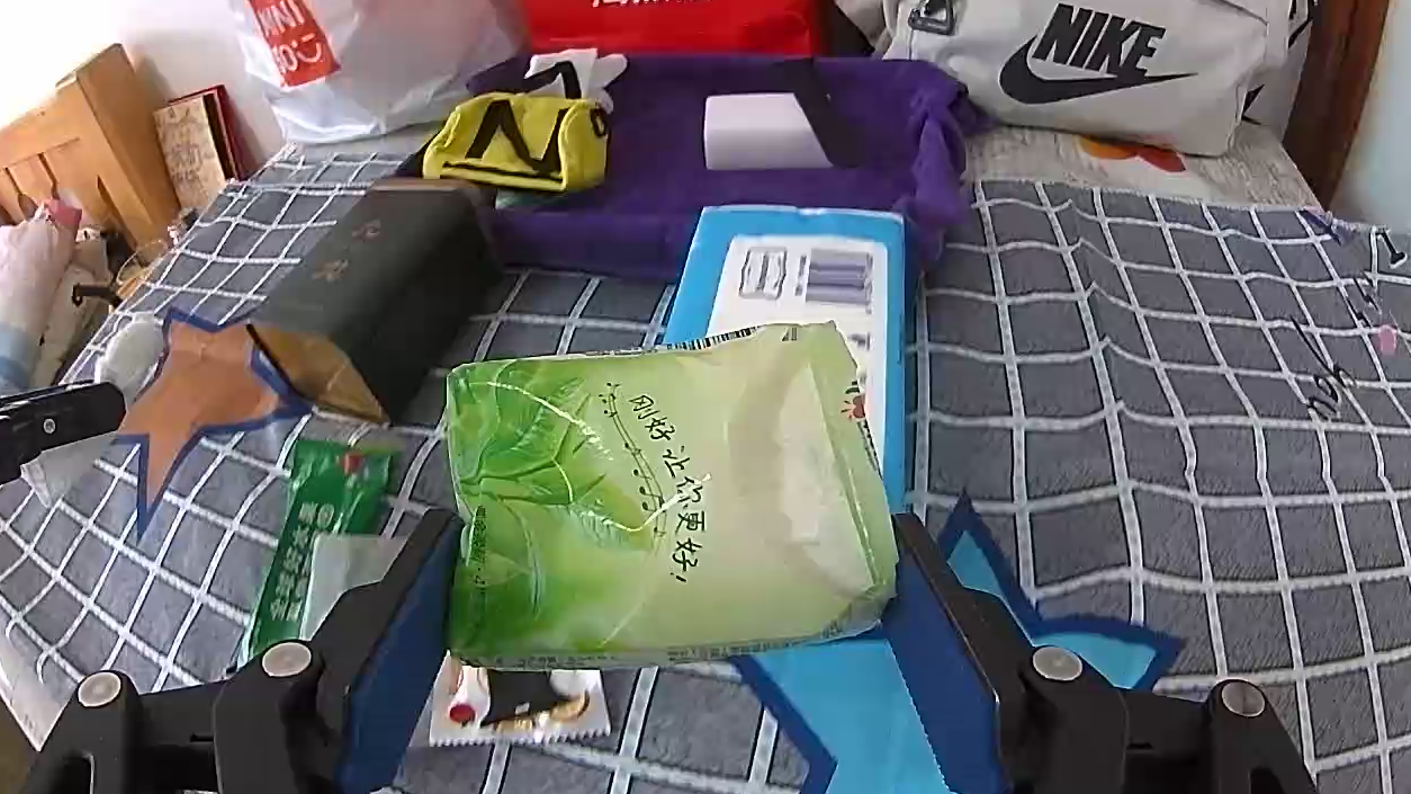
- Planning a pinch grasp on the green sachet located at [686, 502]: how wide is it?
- 6.9 cm
